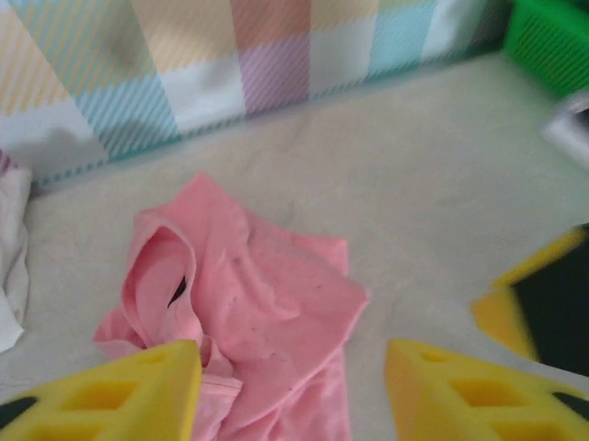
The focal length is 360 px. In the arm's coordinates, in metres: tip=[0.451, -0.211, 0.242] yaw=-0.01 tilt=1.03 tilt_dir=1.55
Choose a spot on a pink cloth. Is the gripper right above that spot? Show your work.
Pink cloth: pixel (249, 294)
Spot straight below the gripper: (289, 423)
Error right in the picture ≈ -0.030 m
Error up in the picture ≈ 0.086 m
Picture right, in the arm's axes = (cos(yaw), sin(yaw)) = (cos(-0.01), sin(-0.01)) = (1.000, -0.010)
Picture up, in the arm's axes = (-sin(yaw), cos(yaw)) = (0.010, 1.000)
Move = error right × picture right + error up × picture up = -0.030 × (1.000, -0.010) + 0.086 × (0.010, 1.000) = (-0.029, 0.086) m
New position = tip + move = (0.451, -0.211) + (-0.029, 0.086) = (0.422, -0.125) m
Distance to move = √((-0.029)² + 0.086²) = 0.091 m
Lined up (within 0.02 m)? 0.091 ≥ 0.02, so no
